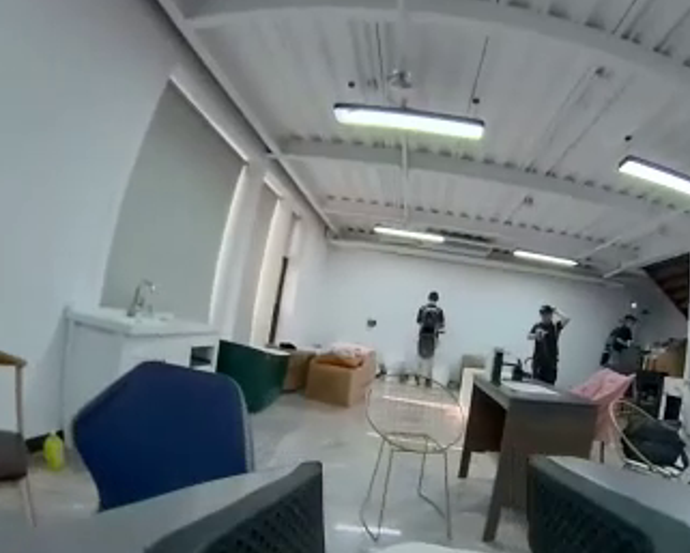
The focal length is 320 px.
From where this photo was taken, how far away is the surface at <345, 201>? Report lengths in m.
around 4.794m

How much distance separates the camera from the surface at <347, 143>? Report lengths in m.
around 3.585m

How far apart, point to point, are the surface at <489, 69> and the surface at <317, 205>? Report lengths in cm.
around 315.4cm

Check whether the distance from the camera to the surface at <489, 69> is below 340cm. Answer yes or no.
yes

